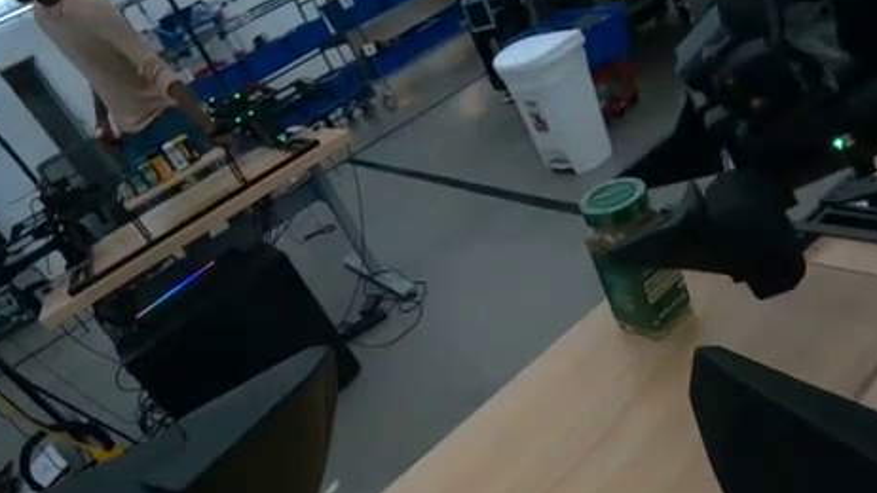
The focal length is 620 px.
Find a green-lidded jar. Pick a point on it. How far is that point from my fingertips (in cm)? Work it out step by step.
Where the fingertips would meet: at (520, 379), depth ≈ 11.0 cm
Green-lidded jar: at (646, 289), depth ≈ 41.2 cm
Forward = object depth - fingertip depth = 41.2 - 11.0 = 30.2 cm
Right of the fingertips ≈ 11.3 cm
Down from the fingertips ≈ -0.8 cm
Total distance = √(forward² + right² + down²) = √(30.2² + 11.3² + (-0.8)²) = 32.3 cm
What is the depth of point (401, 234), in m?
3.251
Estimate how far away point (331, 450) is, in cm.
201.0
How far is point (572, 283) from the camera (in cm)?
224.8
